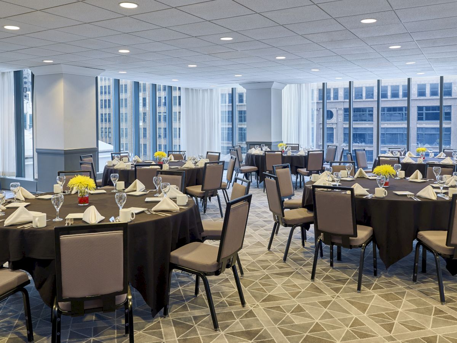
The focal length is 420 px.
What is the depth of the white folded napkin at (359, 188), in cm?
457.8
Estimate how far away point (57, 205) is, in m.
3.402
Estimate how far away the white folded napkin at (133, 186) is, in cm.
489.5
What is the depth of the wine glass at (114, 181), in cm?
478.9
